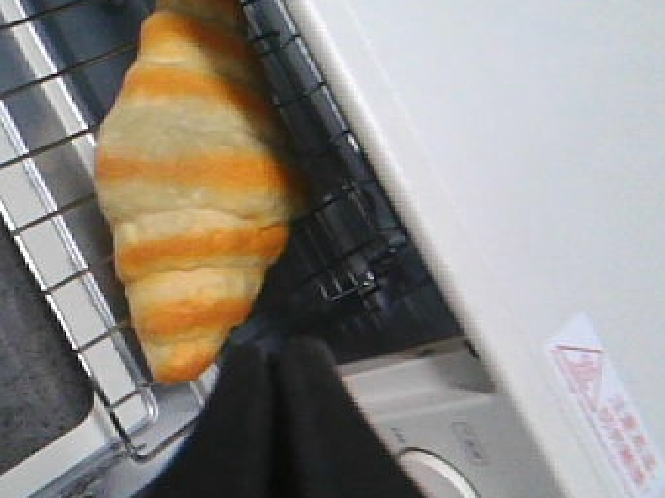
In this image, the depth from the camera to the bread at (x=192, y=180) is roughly 336 millimetres.
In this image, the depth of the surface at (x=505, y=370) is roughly 270 millimetres.
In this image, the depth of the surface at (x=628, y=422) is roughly 296 millimetres.
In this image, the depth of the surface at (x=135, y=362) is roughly 378 millimetres.
